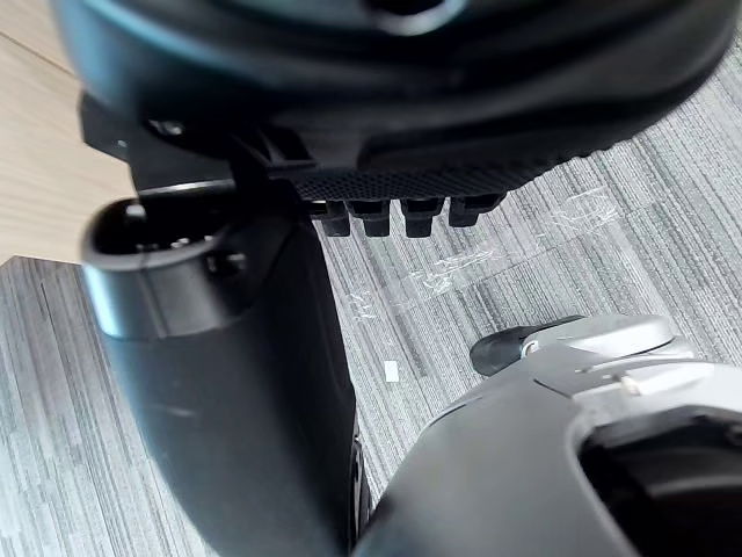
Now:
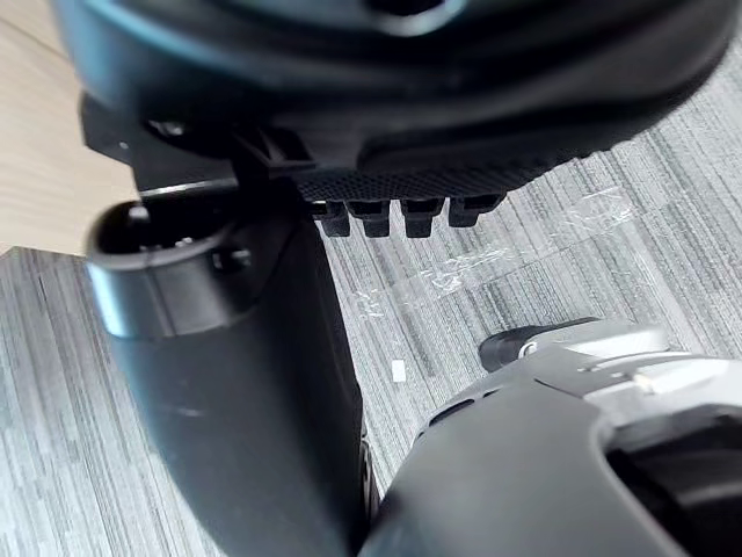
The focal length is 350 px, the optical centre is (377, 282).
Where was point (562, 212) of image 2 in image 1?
[549, 213]
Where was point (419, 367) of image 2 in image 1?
[411, 367]
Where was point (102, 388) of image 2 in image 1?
[103, 392]
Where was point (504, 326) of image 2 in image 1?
[494, 326]
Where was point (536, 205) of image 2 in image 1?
[523, 207]
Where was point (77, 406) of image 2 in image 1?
[79, 410]
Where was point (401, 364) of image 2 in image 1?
[394, 365]
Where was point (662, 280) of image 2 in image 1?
[648, 278]
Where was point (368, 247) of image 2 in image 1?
[360, 249]
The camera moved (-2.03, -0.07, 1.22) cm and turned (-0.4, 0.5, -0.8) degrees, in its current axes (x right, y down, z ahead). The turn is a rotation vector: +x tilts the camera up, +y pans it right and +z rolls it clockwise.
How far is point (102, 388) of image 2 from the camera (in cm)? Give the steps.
In image 1: (103, 392)
Lens distortion: small
With the camera's turn undone = (103, 392) rotated by (0.4, -0.5, 0.8) degrees = (97, 386)
Disparity in x = 97 - 102 = -5 px, too small to triangulate
Estimated depth ≈ 85.1 cm
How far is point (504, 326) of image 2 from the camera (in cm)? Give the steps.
In image 1: (494, 326)
Lens distortion: small
With the camera's turn undone = (494, 326) rotated by (0.4, -0.5, 0.8) degrees = (490, 325)
Disparity in x = 490 - 504 = -14 px
Pixels from centre = 490 - 377 = 113 px
Depth = (focal length · move right - pixels from centre · move ahead) / disparity = (350 · (-2.03) - 113 · 1.22) / (-14) = (-710.5 - 137.86) / (-14) = -848.36 / (-14) = 60.6 cm
